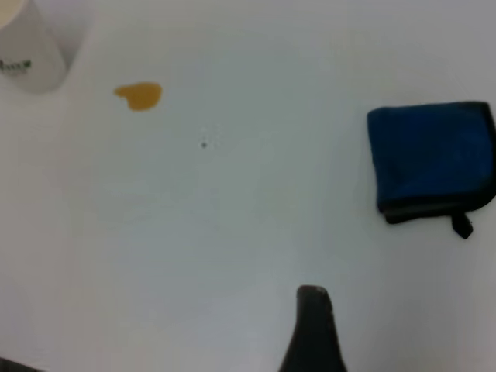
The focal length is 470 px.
If the photo were read like a map with north at the top, which of the dark blue rag or the cup would be further south? -> the dark blue rag
If this photo were flipped horizontally, which side of the stain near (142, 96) would the dark blue rag appear on, left or right? -> left
With a barrier placed midway between the stain and the dark blue rag, which side of it in the image, left or right, would the arm reach to grab the dark blue rag? -> right
Rejecting the object shown lower in the frame, which of the cup or the dark blue rag would be chosen? -> the cup
